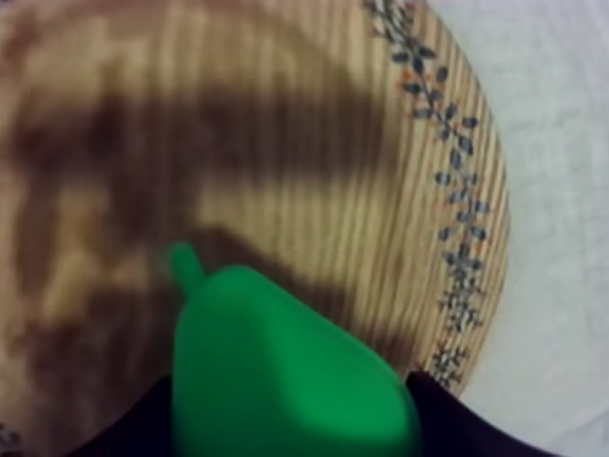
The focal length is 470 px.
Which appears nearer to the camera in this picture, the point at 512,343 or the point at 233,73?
the point at 233,73

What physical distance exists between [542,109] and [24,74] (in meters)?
0.257

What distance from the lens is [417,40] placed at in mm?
199

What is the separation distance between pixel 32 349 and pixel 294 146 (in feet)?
0.552

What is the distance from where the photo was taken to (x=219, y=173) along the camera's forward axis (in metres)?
0.204

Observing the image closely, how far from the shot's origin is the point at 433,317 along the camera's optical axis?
0.706ft

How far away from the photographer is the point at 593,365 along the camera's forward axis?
0.236m

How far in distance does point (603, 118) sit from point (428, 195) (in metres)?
0.118

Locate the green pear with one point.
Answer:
[283,376]

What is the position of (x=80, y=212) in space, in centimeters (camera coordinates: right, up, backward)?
(-10.4, 0.8, -20.1)

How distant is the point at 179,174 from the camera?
20.3 centimetres

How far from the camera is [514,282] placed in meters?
0.223

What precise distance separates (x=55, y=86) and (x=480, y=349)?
0.240 m

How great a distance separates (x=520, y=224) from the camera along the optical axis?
21.9 centimetres

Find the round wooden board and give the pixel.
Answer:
(56, 182)

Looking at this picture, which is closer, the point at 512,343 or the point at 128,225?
the point at 128,225

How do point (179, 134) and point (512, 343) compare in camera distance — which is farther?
point (512, 343)

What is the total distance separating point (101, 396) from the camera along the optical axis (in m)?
0.214

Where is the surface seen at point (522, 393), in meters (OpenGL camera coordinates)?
(0.123, -0.092, -0.233)
